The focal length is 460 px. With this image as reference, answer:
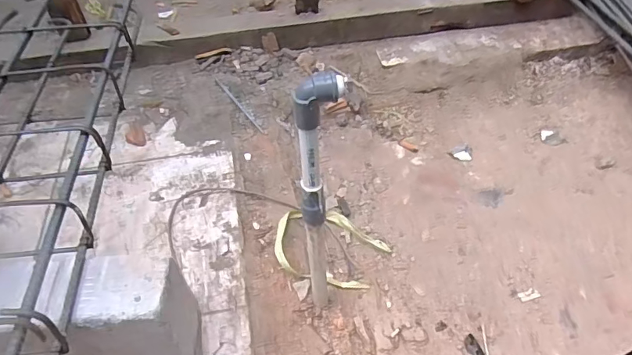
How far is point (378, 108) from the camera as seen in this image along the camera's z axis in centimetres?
120.3

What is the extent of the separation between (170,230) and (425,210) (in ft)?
1.712

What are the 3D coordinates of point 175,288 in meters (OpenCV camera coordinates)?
(-0.188, 0.148, 0.621)

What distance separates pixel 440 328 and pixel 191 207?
51.9 cm

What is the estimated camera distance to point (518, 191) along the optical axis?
1000 mm

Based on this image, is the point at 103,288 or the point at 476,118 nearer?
the point at 103,288

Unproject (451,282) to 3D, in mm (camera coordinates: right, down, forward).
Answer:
(254, 197, 868)

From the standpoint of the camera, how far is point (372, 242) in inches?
36.13

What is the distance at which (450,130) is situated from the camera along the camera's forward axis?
1.156 m

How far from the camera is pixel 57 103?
115.0cm

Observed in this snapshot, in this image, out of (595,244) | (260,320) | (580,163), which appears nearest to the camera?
(260,320)

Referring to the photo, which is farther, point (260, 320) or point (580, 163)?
point (580, 163)

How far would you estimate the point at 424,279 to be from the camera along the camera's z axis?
34.51 inches

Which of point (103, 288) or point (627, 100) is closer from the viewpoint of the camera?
point (103, 288)

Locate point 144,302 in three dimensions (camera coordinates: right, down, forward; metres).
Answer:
(-0.212, 0.154, 0.572)

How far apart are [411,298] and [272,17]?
835mm

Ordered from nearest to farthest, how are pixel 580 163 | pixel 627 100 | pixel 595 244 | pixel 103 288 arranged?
pixel 103 288, pixel 595 244, pixel 580 163, pixel 627 100

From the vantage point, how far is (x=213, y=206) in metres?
0.925

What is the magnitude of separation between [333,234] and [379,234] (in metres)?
0.095

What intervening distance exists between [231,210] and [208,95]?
1.167 ft

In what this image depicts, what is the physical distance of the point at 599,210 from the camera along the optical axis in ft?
3.126

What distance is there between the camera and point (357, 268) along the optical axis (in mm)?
896

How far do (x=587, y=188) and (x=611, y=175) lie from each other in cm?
8.0
